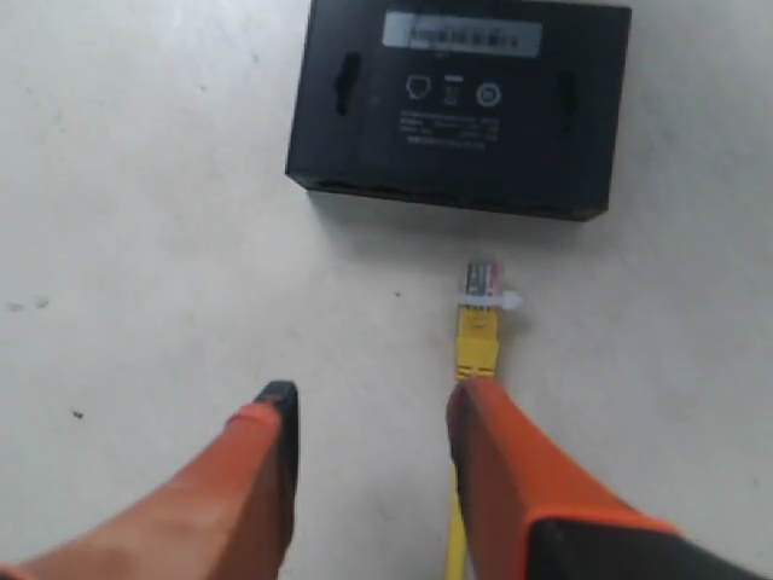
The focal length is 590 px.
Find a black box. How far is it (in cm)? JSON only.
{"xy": [468, 103], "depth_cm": 15.1}
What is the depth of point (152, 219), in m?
0.18
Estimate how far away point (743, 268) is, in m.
0.16
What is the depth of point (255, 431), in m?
0.09
